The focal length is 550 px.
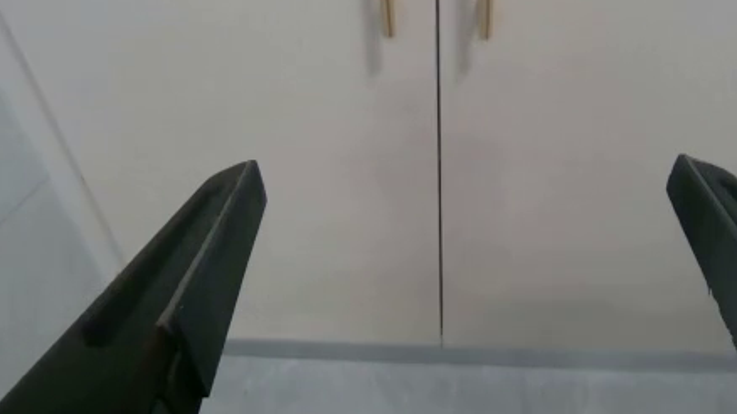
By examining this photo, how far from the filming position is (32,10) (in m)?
0.528

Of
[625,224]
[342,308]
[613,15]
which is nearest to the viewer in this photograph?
[613,15]

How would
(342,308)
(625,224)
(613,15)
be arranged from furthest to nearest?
(342,308)
(625,224)
(613,15)

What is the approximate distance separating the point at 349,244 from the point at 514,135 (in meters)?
0.247

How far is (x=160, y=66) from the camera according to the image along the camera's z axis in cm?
54.9

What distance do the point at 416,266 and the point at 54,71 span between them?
0.444 metres

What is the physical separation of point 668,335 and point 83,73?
30.94 inches

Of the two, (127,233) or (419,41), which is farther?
(127,233)

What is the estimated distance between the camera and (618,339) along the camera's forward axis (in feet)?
2.419

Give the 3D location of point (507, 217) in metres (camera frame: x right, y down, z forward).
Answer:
(0.162, 0.013, 0.620)

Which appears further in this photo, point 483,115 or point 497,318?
point 497,318

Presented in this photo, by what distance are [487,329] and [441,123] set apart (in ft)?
1.123

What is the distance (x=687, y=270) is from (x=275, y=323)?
557 millimetres

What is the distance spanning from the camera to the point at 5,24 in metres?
0.540

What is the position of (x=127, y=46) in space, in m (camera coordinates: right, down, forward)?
(-0.229, -0.154, 0.540)

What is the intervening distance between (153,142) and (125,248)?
0.181m

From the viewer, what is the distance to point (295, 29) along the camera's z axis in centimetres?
50.7

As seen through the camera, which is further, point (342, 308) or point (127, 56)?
point (342, 308)

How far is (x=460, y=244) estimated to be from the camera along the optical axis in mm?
657

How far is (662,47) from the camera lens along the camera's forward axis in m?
0.467

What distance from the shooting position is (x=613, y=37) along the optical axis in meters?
0.468

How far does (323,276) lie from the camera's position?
72.0 cm

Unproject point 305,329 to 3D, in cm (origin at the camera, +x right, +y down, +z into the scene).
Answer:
(-8.8, 17.4, 79.1)
